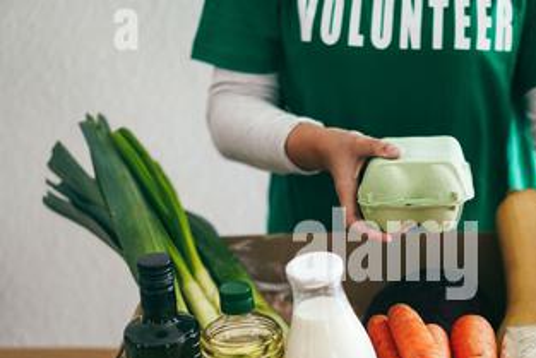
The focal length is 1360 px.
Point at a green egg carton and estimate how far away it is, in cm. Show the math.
Pixel: (416, 185)
Endpoints: (360, 206), (470, 167)
Apparent span = √((470 - 360)² + (206 - 167)²) = 117 px
True span ≈ 11.6 cm
Distance from the camera = focal length × true span / apparent span = 1360 × 11.6 / 117 = 134.8 cm
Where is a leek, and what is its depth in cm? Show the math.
Pixel: (137, 216)
Endpoints: (81, 124), (204, 326)
Apparent span = √((204 - 81)² + (326 - 124)²) = 237 px
True span ≈ 24.6 cm
Distance from the camera = focal length × true span / apparent span = 1360 × 24.6 / 237 = 141.2 cm
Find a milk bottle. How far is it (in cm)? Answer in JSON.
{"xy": [326, 336], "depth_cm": 119.8}
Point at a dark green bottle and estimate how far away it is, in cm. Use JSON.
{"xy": [161, 334], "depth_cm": 116.8}
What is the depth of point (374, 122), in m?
1.671
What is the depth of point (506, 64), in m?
1.628
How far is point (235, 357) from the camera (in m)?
1.210
